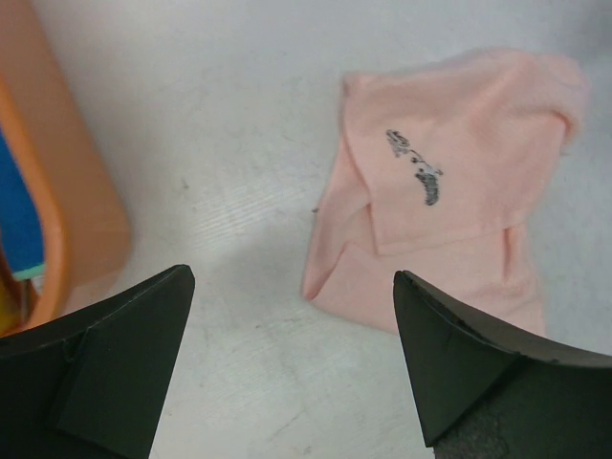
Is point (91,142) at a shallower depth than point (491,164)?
Yes

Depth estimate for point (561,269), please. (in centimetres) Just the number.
38.8

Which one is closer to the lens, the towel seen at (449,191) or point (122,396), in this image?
point (122,396)

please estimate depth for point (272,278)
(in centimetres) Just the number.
35.4

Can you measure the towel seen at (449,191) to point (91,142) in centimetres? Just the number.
33.2

